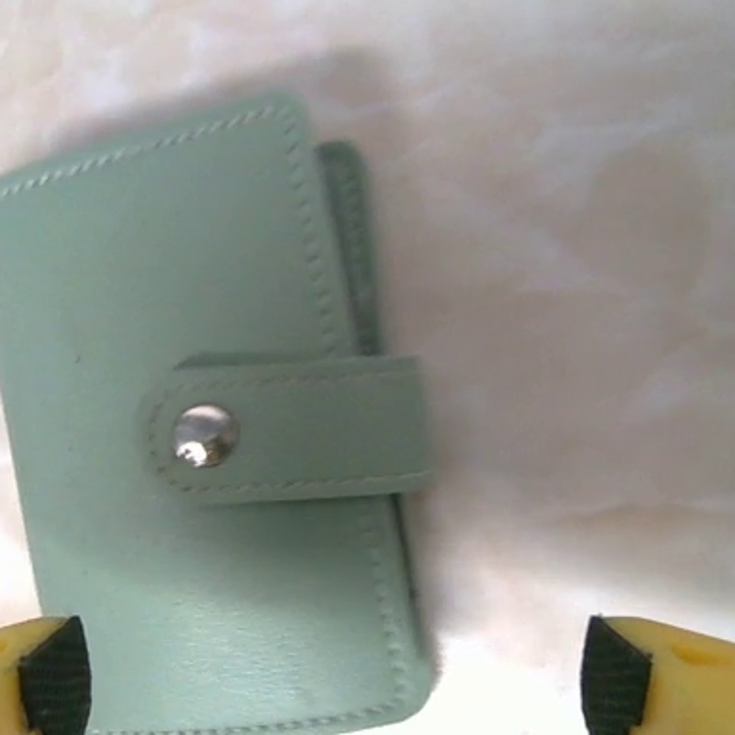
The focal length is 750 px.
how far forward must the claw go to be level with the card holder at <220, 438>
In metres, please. 0.037 m ahead.
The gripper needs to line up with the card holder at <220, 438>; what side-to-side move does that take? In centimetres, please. Around 1.9 cm to the left.
